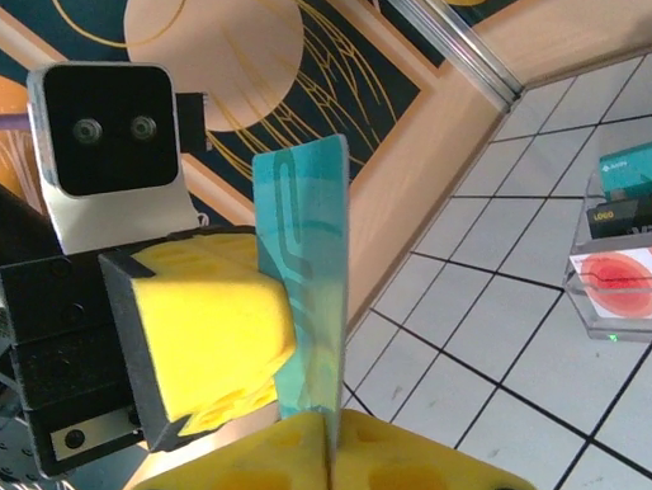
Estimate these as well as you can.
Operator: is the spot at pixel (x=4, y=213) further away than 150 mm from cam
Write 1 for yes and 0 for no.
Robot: 1
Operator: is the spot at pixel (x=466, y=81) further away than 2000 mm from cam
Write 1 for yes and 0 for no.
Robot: 0
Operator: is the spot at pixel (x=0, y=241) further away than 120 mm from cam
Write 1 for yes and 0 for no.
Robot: 1
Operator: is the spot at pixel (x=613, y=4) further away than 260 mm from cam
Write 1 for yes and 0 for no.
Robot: 1
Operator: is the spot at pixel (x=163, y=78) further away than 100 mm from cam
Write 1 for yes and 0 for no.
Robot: 1
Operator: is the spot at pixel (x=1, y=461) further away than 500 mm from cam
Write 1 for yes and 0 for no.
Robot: 0
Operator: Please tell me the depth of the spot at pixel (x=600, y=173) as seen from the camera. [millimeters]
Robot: 384 mm
